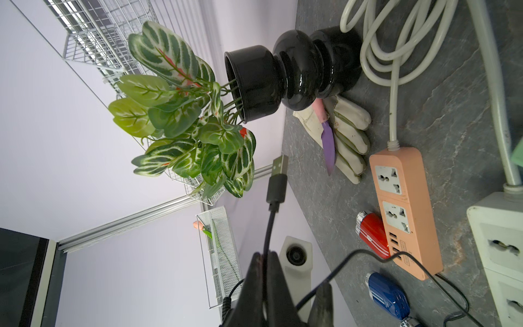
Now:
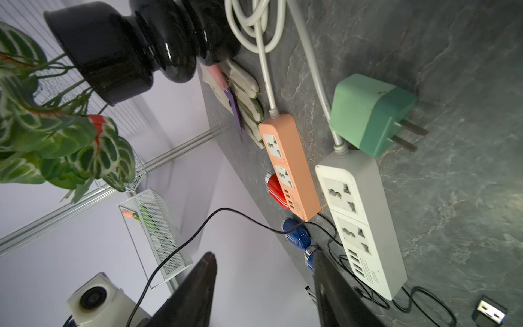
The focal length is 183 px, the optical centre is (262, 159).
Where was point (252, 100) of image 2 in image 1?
[360, 132]
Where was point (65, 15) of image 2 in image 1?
[239, 54]
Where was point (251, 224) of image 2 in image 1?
hidden
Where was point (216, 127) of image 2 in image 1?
[291, 159]
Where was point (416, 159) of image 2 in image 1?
out of view
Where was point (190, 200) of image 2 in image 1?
[251, 226]
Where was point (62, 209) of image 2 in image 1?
[152, 209]
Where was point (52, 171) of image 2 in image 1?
[206, 166]
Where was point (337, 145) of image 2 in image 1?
[511, 184]
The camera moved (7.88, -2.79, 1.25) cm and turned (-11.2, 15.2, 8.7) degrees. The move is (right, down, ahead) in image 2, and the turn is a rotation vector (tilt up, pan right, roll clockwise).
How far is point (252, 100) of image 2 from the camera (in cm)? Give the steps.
In image 1: (360, 132)
Lens distortion: small
With the camera's turn undone = (360, 132) rotated by (11.2, -15.2, -8.7) degrees = (300, 88)
Disparity in x = 300 - 252 = 48 px
Pixels from centre = 300 - 262 = 38 px
Depth = (focal length * move right - pixels from centre * move ahead) / disparity = (183 * 7.88 - 38 * 1.25) / 48 = (1442.04 - 47.5) / 48 = 1394.54 / 48 = 29.1 cm
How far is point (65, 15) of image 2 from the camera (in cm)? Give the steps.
In image 1: (239, 54)
Lens distortion: small, but non-square pixels can throw off triangulation
Estimated depth ≈ 16.9 cm
